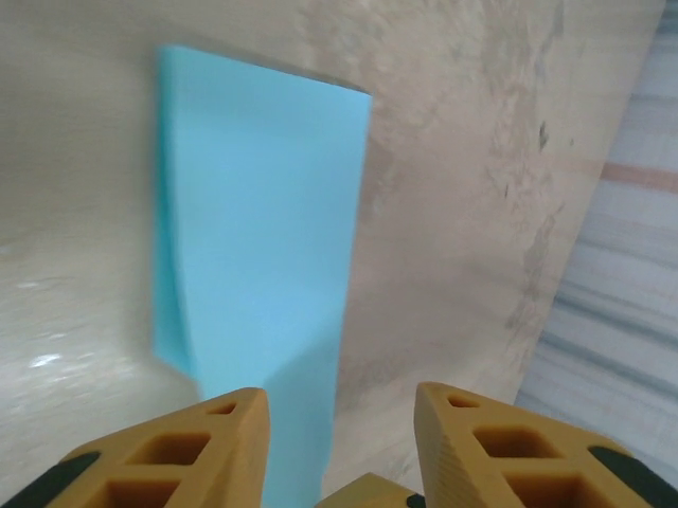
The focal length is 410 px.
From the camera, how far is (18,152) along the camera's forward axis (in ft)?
0.325

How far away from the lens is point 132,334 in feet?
0.449

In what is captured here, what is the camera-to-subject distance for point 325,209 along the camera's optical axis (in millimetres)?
185

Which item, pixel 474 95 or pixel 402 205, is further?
pixel 474 95

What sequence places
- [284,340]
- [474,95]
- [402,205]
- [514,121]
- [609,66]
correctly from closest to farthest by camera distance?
[284,340], [402,205], [474,95], [514,121], [609,66]

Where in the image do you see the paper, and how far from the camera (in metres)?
[255,234], 0.159 metres

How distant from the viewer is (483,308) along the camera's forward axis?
0.403 metres

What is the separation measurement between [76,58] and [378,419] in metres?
0.283

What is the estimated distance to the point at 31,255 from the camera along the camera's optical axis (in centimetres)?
10.8

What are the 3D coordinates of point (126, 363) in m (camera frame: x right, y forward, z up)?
(-0.070, 0.138, -0.038)

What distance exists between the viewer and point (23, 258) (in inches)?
4.21

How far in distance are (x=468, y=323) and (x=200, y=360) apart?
11.36 inches

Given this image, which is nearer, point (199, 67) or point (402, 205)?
point (199, 67)

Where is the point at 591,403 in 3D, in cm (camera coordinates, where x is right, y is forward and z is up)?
(41.8, 66.4, -24.8)

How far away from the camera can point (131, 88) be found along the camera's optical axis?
0.113 m

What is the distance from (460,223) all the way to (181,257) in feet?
0.710

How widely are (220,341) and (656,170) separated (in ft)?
2.340

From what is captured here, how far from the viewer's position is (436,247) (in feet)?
0.930
